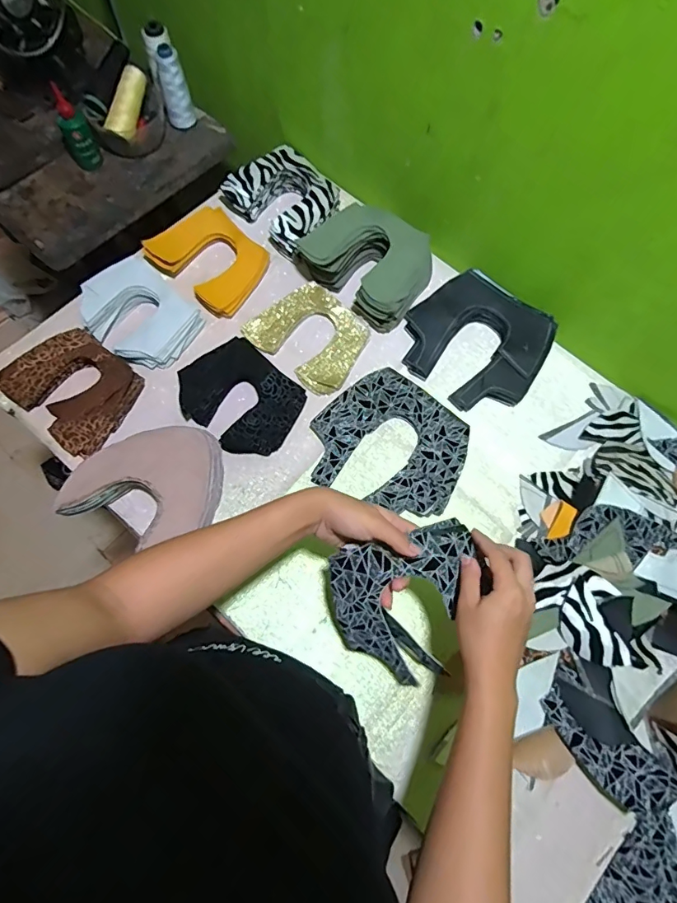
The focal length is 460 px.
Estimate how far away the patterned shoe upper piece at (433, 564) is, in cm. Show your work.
Opposite edges: (416, 528), (416, 686)
Real size ≈ 16.4 cm
Size in the image = 686 - 528 = 158 px
Distance from the camera = focal length * real size / size in the image = 460 * 16.4 / 158 = 47.7 cm
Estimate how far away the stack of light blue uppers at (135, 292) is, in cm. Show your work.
Opposite edges: (90, 278), (178, 359)
Real size ≈ 16.8 cm
Size in the image = sqrt((178 - 90)^2 + (359 - 278)^2) = 120 px
Distance from the camera = focal length * real size / size in the image = 460 * 16.8 / 120 = 64.4 cm
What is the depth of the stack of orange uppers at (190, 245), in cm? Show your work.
Opposite edges: (145, 240), (233, 316)
Real size ≈ 17.3 cm
Size in the image = sqrt((233 - 145)^2 + (316 - 240)^2) = 116 px
Distance from the camera = focal length * real size / size in the image = 460 * 17.3 / 116 = 68.6 cm
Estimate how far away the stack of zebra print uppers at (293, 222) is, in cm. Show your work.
Opposite edges: (238, 167), (311, 231)
Real size ≈ 15.1 cm
Size in the image = sqrt((311 - 238)^2 + (231 - 167)^2) = 97 px
Distance from the camera = focal length * real size / size in the image = 460 * 15.1 / 97 = 71.6 cm
